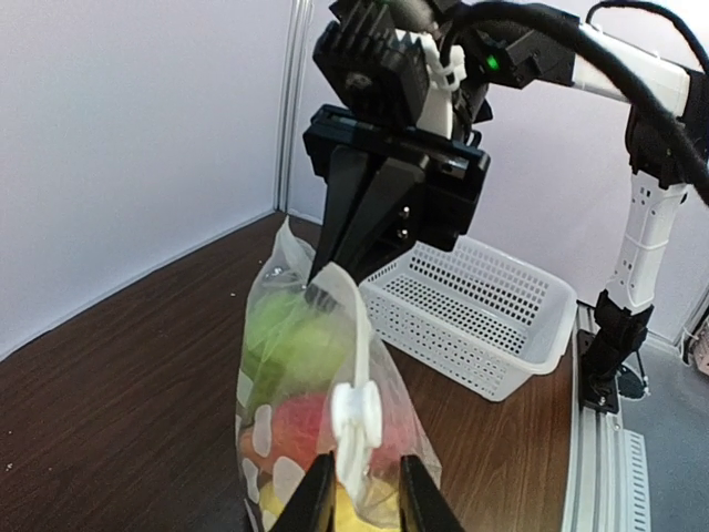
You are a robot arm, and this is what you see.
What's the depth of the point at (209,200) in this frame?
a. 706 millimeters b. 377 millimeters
a.
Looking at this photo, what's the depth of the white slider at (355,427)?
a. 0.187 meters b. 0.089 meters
b.
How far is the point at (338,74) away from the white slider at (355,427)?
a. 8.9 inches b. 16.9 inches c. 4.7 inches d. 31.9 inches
c.
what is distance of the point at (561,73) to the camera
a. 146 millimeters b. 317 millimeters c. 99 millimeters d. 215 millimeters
d.
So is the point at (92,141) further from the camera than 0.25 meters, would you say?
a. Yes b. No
a.
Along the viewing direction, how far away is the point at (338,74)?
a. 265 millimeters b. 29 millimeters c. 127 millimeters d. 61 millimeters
c.
